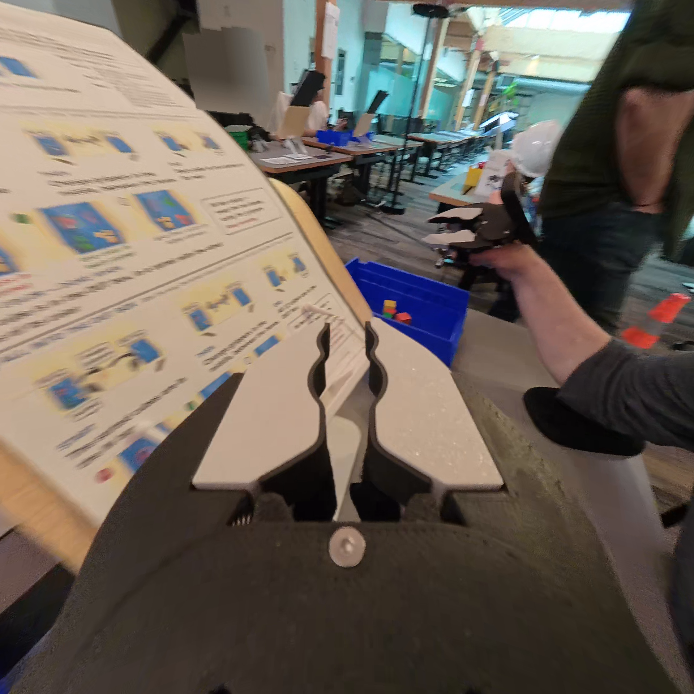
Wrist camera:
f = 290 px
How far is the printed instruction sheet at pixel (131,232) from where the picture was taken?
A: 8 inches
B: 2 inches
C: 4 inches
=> A: 8 inches
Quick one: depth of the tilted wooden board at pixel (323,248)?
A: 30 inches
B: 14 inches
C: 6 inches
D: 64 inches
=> B: 14 inches
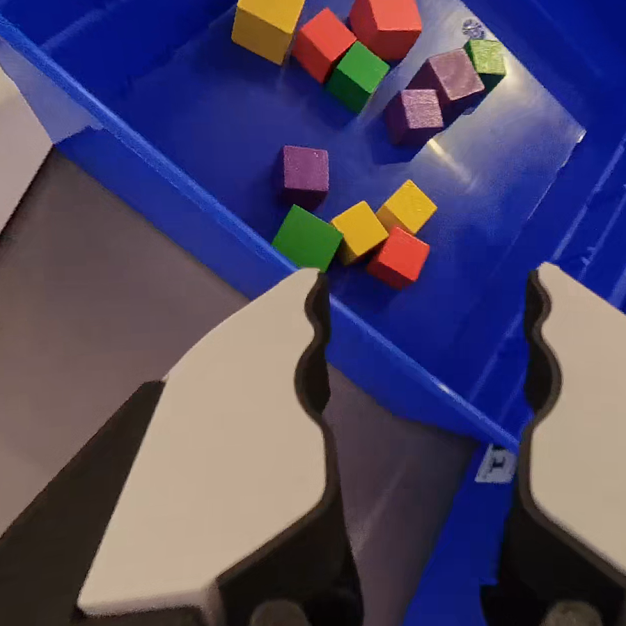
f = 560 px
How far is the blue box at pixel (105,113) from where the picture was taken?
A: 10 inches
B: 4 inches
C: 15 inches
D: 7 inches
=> D: 7 inches
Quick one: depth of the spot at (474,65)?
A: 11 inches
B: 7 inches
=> A: 11 inches
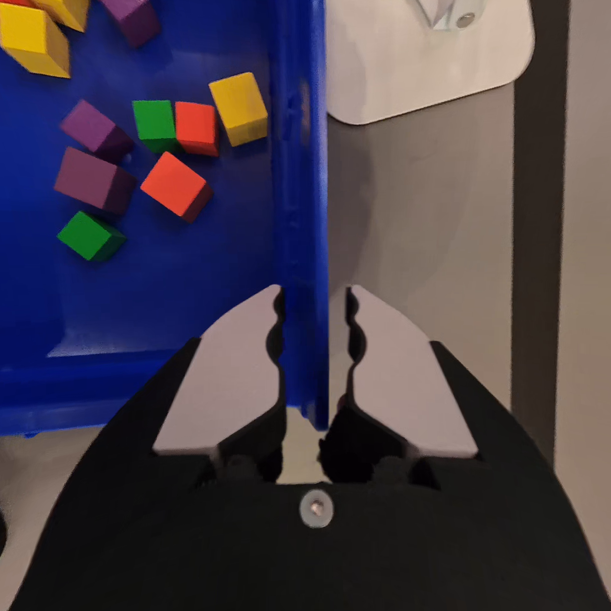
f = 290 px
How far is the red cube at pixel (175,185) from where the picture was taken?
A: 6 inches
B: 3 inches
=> A: 6 inches
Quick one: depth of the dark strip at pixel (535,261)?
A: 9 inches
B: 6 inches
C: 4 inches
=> A: 9 inches
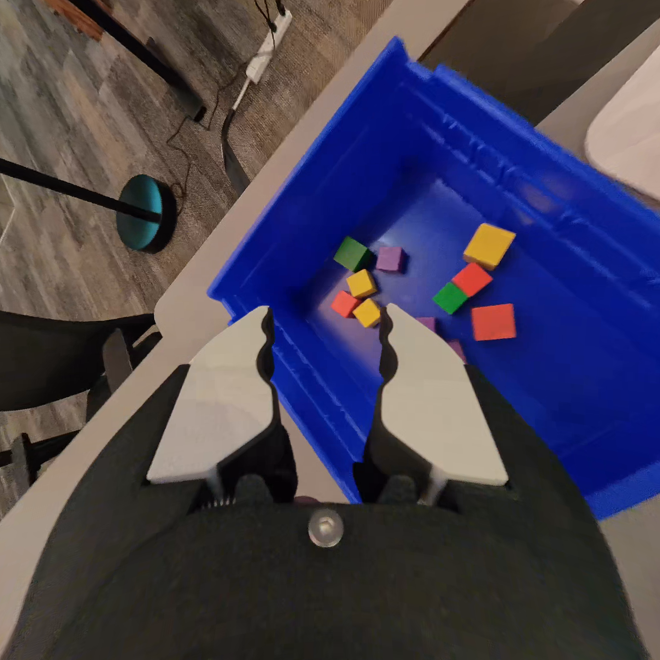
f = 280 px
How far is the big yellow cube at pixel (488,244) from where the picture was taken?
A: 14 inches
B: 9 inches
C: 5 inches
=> B: 9 inches
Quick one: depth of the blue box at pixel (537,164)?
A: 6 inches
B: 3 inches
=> A: 6 inches
